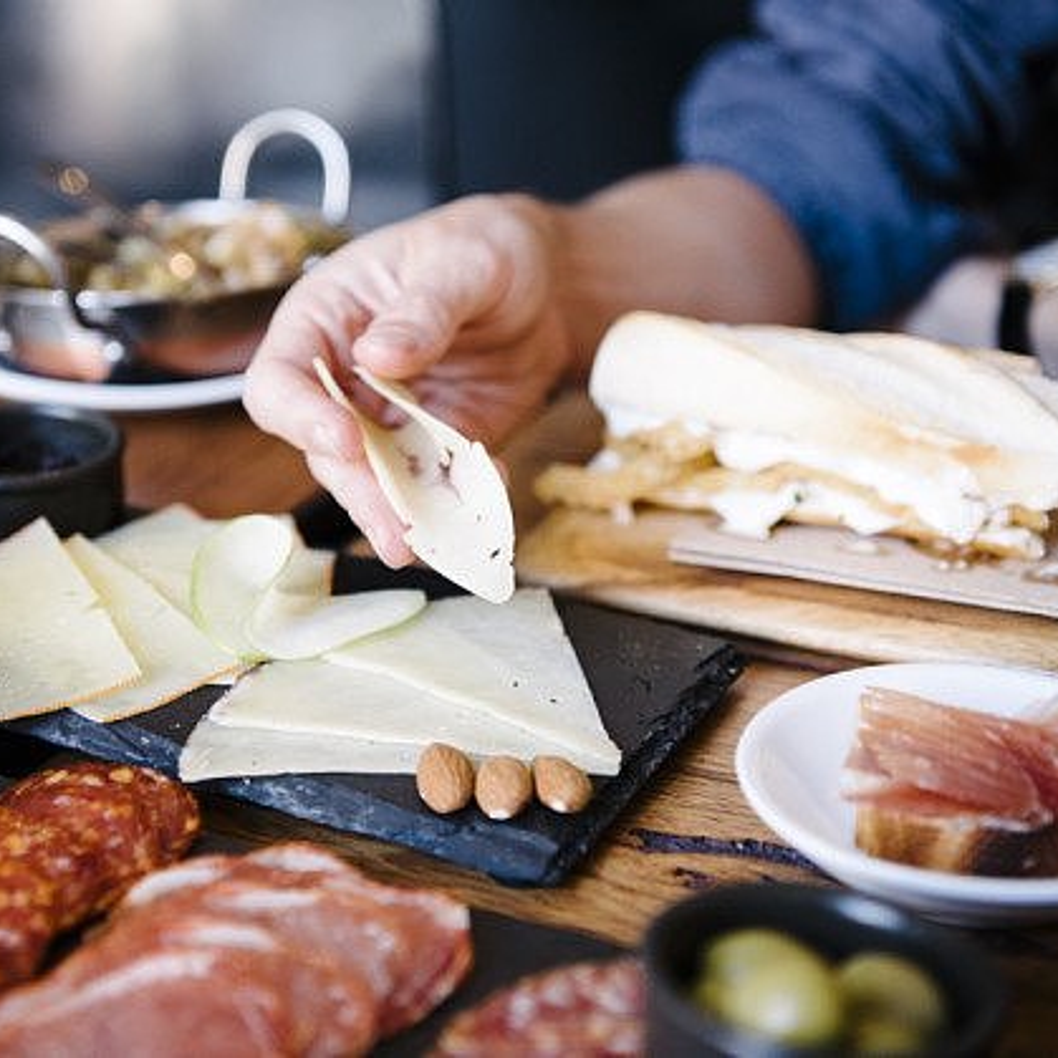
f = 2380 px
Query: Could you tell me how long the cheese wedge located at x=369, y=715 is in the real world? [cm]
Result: 11.2
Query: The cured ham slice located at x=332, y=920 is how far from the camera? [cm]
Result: 56.6
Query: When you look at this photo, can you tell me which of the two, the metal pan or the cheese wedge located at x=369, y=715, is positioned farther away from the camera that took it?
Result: metal pan
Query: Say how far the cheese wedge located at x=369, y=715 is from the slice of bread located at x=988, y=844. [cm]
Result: 17.0
